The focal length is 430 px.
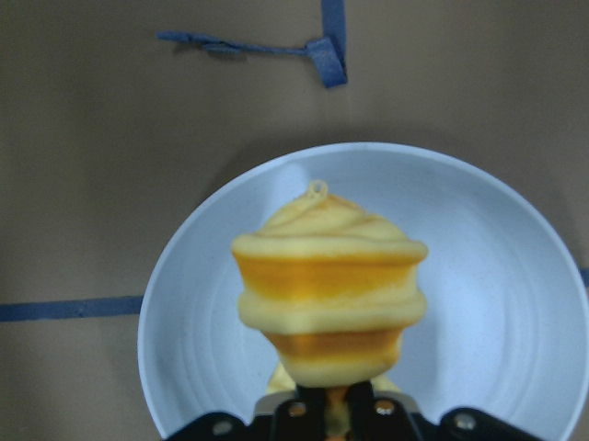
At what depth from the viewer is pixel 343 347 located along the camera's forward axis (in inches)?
4.72

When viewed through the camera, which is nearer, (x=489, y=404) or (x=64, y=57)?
(x=64, y=57)

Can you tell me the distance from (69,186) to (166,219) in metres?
0.047

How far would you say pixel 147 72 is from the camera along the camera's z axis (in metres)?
0.182

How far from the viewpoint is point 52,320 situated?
211 mm

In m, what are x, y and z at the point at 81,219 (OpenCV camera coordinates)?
(-0.102, 0.001, 0.198)

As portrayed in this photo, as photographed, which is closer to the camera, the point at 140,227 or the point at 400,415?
the point at 400,415

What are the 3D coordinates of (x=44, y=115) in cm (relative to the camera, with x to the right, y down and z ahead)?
(-11.3, -4.5, 18.7)

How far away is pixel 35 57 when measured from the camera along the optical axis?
7.17 inches

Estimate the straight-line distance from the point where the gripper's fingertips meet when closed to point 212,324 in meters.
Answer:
0.069

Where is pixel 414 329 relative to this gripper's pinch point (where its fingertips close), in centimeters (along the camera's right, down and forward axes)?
(4.3, -0.7, 4.1)

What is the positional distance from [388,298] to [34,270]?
6.86 inches

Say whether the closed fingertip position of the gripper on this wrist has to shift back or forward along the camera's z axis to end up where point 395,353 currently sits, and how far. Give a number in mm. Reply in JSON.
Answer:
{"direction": "back", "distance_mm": 32}

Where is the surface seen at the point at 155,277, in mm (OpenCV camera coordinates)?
(-62, 26, 183)

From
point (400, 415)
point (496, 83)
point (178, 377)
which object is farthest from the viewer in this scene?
point (178, 377)

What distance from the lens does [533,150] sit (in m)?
0.180

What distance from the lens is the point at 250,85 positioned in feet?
0.591

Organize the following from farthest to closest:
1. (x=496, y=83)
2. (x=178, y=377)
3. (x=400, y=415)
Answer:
(x=178, y=377) > (x=496, y=83) > (x=400, y=415)

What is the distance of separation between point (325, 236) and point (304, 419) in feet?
0.161

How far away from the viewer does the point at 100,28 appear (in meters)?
0.179

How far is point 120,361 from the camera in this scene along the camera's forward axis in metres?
0.214

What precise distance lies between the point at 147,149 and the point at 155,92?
0.082 ft

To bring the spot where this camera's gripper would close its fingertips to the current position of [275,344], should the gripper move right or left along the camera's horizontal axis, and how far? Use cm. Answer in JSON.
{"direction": "left", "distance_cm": 1.8}

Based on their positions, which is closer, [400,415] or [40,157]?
[400,415]

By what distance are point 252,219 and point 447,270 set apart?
91 mm

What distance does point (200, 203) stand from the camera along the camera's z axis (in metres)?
0.192

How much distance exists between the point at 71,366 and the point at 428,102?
0.214 meters
